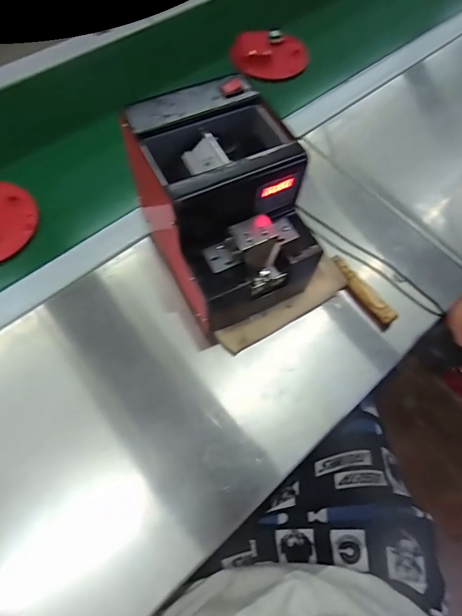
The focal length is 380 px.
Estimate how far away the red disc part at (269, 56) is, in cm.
59.9
